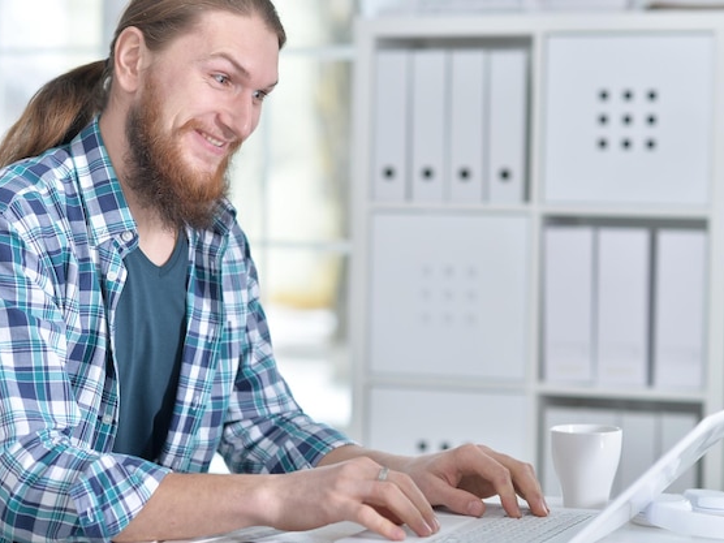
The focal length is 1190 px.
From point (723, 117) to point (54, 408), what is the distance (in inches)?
73.2

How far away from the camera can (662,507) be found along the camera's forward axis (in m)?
1.27

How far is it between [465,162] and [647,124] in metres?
0.43

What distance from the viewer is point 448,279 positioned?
9.21 ft

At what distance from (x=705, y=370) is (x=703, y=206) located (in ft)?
1.22

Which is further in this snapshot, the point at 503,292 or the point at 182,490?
the point at 503,292

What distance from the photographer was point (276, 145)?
388cm

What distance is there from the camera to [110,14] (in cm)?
364

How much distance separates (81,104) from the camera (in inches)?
65.8

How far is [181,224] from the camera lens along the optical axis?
1633 mm

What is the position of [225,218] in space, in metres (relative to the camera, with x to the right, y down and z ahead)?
(-0.19, -0.08, 1.69)

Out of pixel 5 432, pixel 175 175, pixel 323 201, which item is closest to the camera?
pixel 5 432

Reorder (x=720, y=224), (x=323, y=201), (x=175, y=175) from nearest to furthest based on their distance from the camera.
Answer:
(x=175, y=175), (x=720, y=224), (x=323, y=201)

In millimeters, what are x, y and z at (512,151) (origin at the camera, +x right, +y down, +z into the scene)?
(352, -280, 2785)

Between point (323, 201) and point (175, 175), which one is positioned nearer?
point (175, 175)

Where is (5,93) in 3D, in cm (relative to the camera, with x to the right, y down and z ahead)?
(-114, -57, 384)

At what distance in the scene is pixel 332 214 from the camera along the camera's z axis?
13.1 ft

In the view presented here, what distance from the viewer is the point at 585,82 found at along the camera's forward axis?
9.00 feet

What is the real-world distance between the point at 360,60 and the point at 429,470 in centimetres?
162

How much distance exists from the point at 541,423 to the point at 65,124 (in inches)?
62.5

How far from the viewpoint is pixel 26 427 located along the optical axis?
123 centimetres

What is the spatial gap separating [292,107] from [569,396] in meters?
1.41

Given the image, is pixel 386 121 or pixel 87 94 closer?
pixel 87 94
